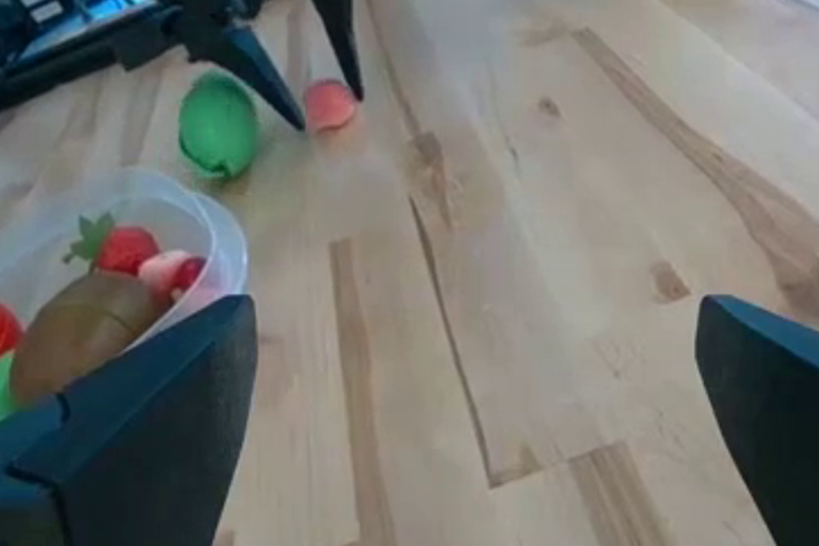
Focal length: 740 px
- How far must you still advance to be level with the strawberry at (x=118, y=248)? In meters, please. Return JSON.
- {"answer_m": 0.230}
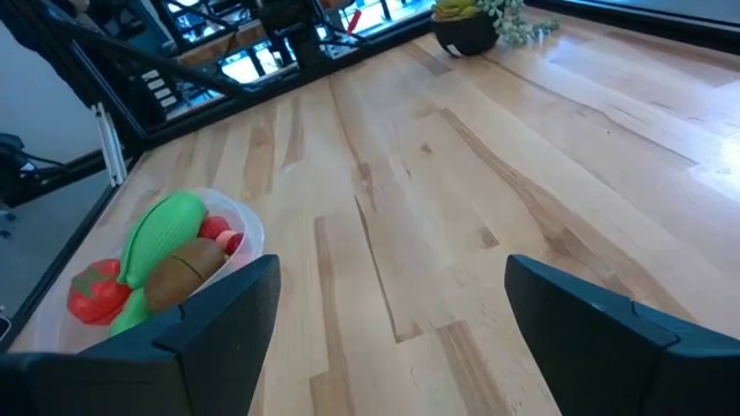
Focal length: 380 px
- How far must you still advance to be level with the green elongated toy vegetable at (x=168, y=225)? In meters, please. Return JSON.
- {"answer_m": 0.191}
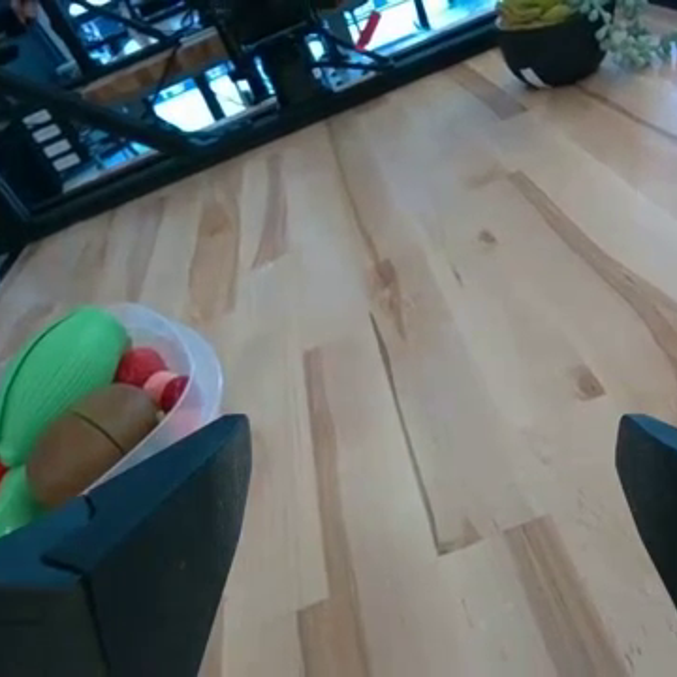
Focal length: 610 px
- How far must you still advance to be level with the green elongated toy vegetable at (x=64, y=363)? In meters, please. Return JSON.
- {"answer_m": 0.185}
